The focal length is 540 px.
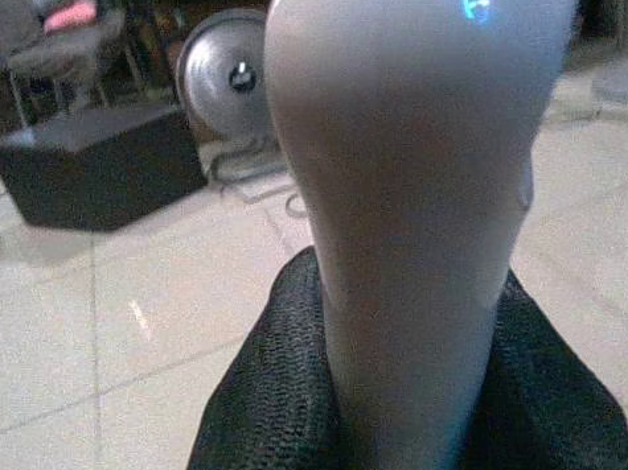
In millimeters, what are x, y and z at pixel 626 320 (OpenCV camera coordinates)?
(622, 171, 1044)

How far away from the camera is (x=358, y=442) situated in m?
0.065

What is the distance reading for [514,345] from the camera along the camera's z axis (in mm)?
63

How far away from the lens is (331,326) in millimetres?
60

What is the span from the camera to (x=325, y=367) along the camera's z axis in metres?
0.062

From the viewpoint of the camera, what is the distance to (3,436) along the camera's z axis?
3.613 feet

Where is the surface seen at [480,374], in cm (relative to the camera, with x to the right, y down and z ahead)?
(2.0, 1.6, 6.3)

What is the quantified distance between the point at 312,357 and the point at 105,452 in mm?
1104

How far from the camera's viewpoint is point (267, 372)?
0.061m

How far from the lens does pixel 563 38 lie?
64 mm

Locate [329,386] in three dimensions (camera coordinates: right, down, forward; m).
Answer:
(0.002, 0.017, 0.062)

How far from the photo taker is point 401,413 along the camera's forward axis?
6.1cm

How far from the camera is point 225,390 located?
0.216 ft

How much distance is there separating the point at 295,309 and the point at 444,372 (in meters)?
0.020
